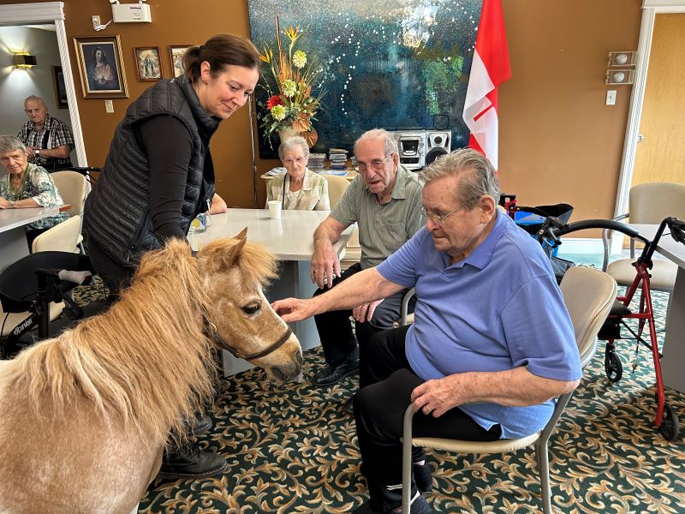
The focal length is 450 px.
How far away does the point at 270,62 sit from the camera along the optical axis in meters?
4.45

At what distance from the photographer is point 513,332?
1180mm

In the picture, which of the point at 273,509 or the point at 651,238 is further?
the point at 651,238

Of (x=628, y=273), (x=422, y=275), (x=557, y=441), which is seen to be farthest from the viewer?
(x=628, y=273)

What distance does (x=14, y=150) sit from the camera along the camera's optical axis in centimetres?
314

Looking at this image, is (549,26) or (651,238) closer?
(651,238)

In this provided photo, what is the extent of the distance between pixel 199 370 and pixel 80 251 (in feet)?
9.47

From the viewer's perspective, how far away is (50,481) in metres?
0.92

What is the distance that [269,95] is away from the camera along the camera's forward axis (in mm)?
4566

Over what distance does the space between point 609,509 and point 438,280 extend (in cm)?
111

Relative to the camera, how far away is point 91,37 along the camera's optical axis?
15.1 ft

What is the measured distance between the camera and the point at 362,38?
4.38m

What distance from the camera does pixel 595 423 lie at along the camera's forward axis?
6.91 ft

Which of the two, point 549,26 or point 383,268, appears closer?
point 383,268

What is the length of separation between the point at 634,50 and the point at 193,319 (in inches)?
186

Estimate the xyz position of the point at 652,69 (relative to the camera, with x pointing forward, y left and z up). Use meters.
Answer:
(4.37, -3.02, 1.83)

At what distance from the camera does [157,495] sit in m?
1.75

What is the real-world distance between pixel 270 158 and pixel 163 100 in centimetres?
342

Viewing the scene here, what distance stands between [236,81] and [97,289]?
10.2 ft

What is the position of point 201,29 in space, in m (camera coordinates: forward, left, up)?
(4.51, 1.42, 2.29)

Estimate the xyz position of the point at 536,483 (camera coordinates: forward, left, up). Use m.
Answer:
(1.75, -0.76, -0.89)

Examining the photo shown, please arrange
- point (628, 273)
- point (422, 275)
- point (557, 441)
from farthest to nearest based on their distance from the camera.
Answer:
point (628, 273), point (557, 441), point (422, 275)

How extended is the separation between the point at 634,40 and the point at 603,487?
4042 mm
